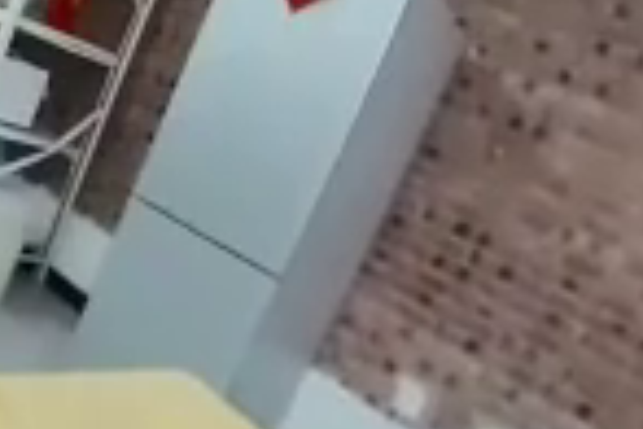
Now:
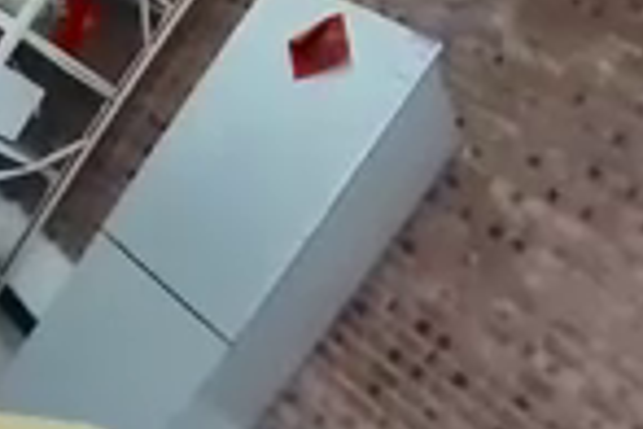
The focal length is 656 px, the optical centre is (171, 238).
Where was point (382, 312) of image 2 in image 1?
[419, 222]
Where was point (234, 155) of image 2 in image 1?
[245, 98]
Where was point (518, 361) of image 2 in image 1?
[559, 245]
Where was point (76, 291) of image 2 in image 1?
[119, 259]
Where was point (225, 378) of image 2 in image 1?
[279, 315]
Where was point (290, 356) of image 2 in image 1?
[338, 282]
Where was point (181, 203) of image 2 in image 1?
[203, 154]
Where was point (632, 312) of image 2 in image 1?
out of view
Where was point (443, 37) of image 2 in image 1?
out of view
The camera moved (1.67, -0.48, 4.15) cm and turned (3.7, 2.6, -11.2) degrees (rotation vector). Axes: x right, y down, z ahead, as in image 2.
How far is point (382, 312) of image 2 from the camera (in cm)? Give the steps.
In image 1: (419, 222)
Lens distortion: too large to triangulate
Estimated depth ≈ 190.2 cm
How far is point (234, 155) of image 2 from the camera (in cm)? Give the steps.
In image 1: (245, 98)
Lens distortion: small
Without the rotation = (245, 98) rotated by (-3.7, -2.6, 11.2) degrees = (236, 156)
Disparity in x = 236 - 234 = 2 px, too small to triangulate
Estimated depth ≈ 160.6 cm
